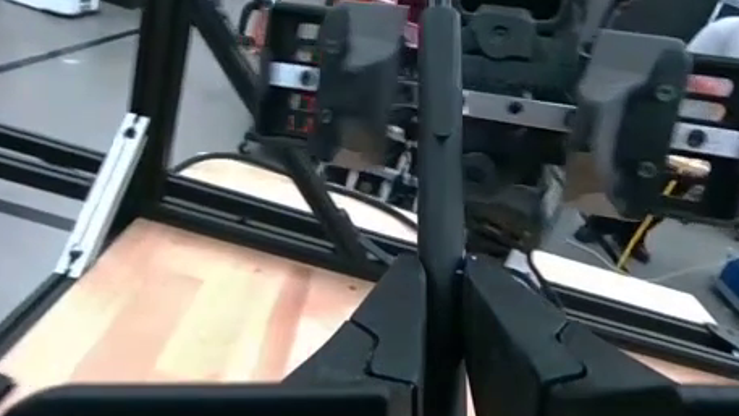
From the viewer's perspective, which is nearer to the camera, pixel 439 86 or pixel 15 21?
pixel 439 86

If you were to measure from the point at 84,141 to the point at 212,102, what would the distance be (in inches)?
35.48

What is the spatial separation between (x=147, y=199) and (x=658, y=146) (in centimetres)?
46.9

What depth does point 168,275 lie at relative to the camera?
0.47 m

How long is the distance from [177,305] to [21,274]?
136.9 cm

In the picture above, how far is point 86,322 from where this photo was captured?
0.39 meters

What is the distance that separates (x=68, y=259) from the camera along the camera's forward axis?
0.43 metres

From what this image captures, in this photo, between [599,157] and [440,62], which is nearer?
[440,62]

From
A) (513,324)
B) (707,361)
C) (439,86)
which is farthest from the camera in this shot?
(707,361)

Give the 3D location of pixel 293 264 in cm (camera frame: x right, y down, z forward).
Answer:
(-7.6, 5.7, 53.2)

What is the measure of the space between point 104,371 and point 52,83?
278.1 cm

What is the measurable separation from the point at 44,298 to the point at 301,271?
218 millimetres

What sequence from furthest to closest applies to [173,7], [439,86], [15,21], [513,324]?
[15,21] > [173,7] > [439,86] > [513,324]

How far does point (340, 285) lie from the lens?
0.53m

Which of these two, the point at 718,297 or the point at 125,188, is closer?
the point at 125,188

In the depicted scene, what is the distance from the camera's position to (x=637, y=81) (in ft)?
0.52

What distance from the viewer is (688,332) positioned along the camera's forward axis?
619 mm

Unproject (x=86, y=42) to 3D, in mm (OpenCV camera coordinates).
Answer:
(-1756, -1026, 3231)

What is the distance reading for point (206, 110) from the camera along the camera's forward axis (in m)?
2.89

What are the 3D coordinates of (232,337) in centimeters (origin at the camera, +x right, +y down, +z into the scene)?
(-11.0, 10.3, 42.5)

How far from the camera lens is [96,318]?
0.40 m

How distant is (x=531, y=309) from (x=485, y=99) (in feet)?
0.42

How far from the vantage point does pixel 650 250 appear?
3.10m
